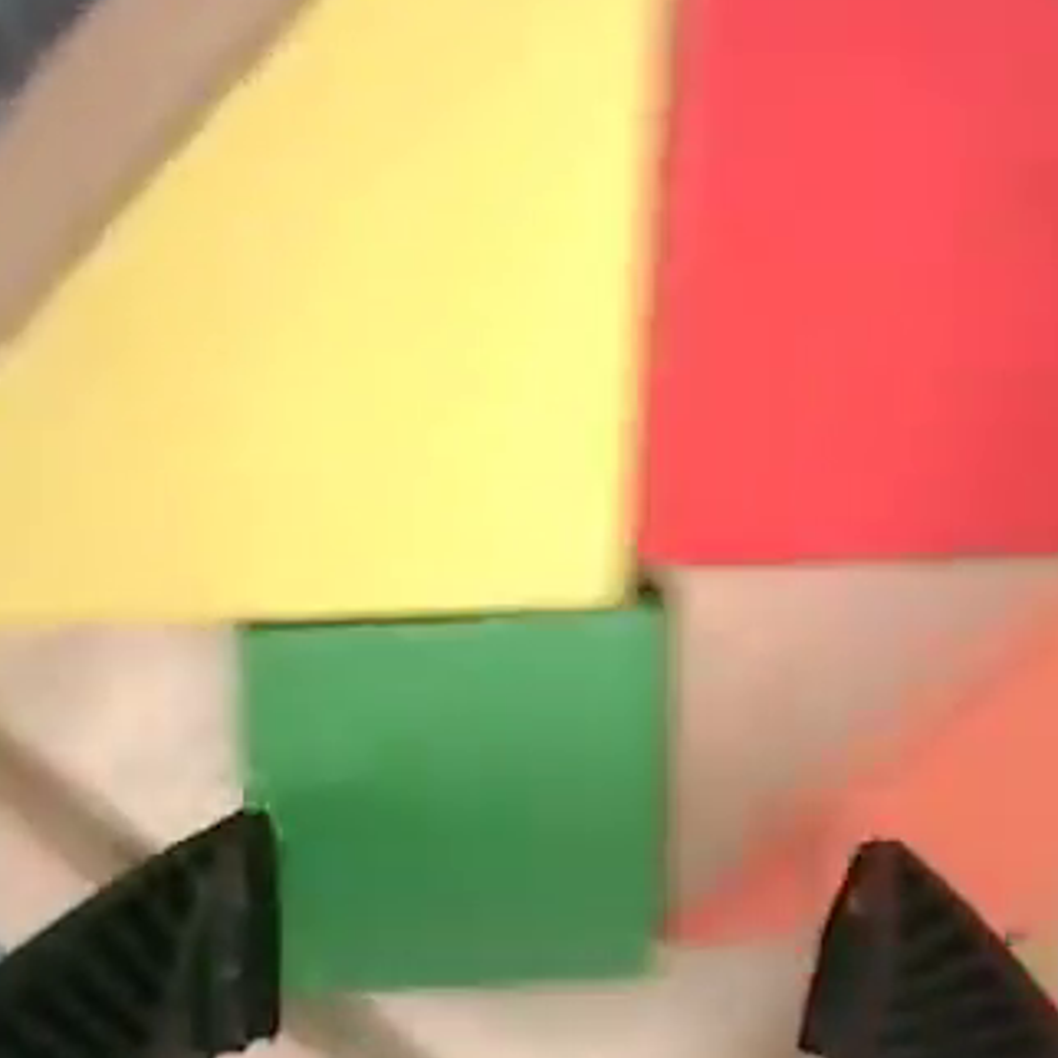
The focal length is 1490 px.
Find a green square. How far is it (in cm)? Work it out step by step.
Position in the image: (458, 796)
Edge pixels: (275, 815), (664, 784)
Apparent span = √((664 − 275)² + (815 − 784)²) = 390 px
Actual span ≈ 3.5 cm
Depth = focal length × actual span / apparent span = 1490 × 3.5 / 390 = 13.4 cm
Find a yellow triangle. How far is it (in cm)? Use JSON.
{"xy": [313, 336], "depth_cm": 11.7}
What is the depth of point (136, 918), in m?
0.111
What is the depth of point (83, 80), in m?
0.110
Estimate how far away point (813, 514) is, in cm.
12.6
